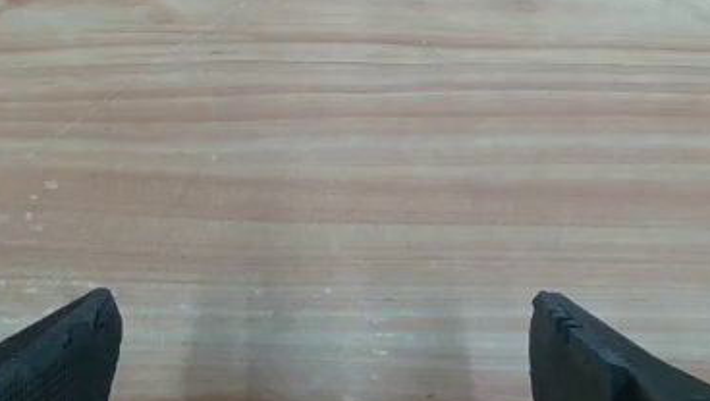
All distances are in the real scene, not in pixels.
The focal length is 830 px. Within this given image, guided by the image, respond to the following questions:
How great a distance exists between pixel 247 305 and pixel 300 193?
3.1 cm

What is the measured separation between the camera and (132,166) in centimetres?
20.2

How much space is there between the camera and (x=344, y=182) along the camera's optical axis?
0.208 m

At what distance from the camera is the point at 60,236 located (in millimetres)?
193

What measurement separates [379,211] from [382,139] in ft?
0.065

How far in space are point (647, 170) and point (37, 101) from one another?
0.519 feet

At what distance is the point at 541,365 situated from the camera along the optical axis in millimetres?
138

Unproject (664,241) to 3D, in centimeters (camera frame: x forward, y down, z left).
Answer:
(21.3, 1.1, -8.0)

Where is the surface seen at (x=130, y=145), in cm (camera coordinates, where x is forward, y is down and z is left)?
(20.4, -1.4, 5.5)

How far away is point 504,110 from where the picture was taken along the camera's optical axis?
222 mm

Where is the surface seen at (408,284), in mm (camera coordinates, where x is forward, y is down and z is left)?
(200, 20, -13)

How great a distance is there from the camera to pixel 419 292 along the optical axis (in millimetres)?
199

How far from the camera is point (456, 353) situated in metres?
0.195

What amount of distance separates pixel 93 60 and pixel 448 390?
12.0cm

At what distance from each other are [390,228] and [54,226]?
80mm

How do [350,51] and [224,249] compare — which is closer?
[224,249]

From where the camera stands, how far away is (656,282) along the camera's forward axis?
20.9 cm

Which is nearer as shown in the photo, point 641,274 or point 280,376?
point 280,376

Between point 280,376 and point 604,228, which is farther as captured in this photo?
point 604,228

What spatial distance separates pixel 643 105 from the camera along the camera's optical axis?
22.8cm
